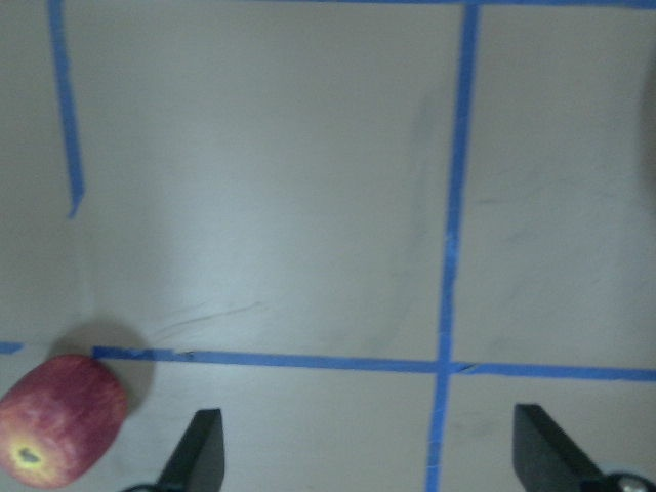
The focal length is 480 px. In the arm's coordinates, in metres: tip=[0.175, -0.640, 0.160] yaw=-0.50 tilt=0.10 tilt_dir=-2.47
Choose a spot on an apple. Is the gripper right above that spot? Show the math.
Apple: pixel (63, 414)
Where the gripper would land: (358, 283)
Gap right in the image ≈ -0.182 m
Gap up in the image ≈ -0.067 m
Image right, in the arm's axes = (cos(yaw), sin(yaw)) = (cos(-0.50), sin(-0.50)) = (0.878, -0.479)
Image up, in the arm's axes = (-sin(yaw), cos(yaw)) = (0.479, 0.878)
Move = gap right × image right + gap up × image up = -0.182 × (0.878, -0.479) + (-0.067) × (0.479, 0.878) = (-0.192, 0.028) m
Goal = tip + move = (0.175, -0.640) + (-0.192, 0.028) = (-0.017, -0.612) m
Length of the move = √((-0.192)² + 0.028²) = 0.194 m
Lined up (within 0.02 m)? 0.194 ≥ 0.02, so no
